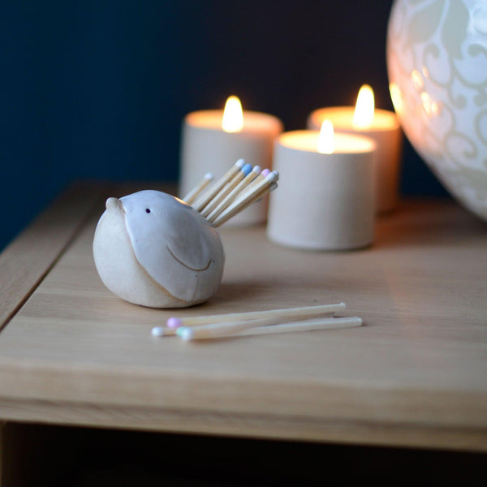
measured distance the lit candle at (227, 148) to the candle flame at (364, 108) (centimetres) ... 7
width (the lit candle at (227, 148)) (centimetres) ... 5
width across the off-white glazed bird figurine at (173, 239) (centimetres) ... 4
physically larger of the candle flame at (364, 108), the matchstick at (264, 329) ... matchstick
